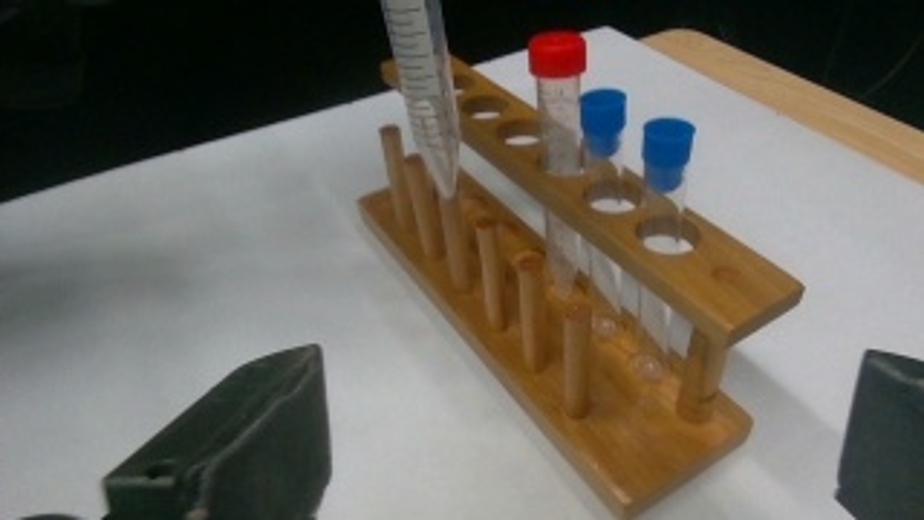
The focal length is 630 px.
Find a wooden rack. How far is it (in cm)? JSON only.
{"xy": [639, 431], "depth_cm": 24.8}
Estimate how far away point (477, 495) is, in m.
0.248
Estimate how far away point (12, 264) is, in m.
0.361
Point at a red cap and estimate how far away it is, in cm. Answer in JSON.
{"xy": [555, 47], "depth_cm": 21.9}
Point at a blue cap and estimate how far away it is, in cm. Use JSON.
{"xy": [602, 99], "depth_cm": 21.3}
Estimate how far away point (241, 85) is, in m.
1.013
